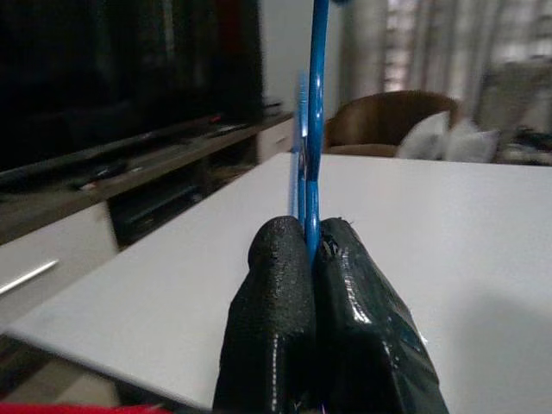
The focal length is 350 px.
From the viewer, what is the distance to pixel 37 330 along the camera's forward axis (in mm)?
357

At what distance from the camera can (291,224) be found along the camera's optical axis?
3.27 inches

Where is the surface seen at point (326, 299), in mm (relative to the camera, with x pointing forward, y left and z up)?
(66, -9, -18)

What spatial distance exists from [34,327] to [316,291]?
405 mm

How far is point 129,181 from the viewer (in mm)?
1076

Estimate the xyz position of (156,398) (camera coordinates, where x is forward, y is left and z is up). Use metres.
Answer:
(0.282, 0.098, -0.156)

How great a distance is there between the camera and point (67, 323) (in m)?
0.365

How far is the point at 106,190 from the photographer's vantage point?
1.000 m

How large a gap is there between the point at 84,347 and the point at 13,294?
661 millimetres

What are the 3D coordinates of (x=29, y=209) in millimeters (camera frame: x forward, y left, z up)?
(873, 622, -9)

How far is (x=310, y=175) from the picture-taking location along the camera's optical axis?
0.303 feet

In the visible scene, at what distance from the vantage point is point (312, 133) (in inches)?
3.70

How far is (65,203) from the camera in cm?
90.1

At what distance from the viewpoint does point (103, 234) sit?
1011 millimetres

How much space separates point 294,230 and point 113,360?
311 mm
